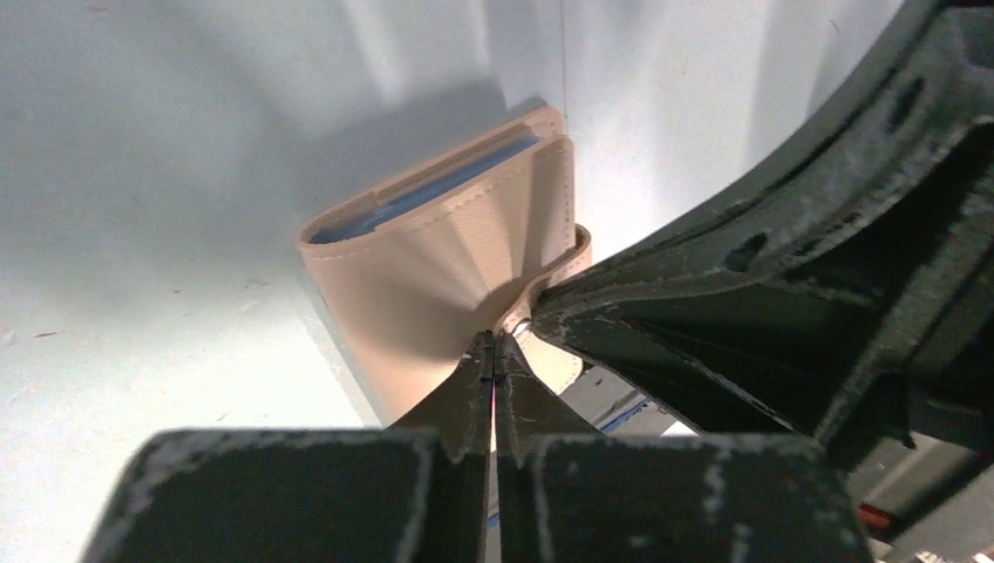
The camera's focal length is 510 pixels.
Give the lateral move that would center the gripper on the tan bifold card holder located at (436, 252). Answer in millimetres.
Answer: left 14
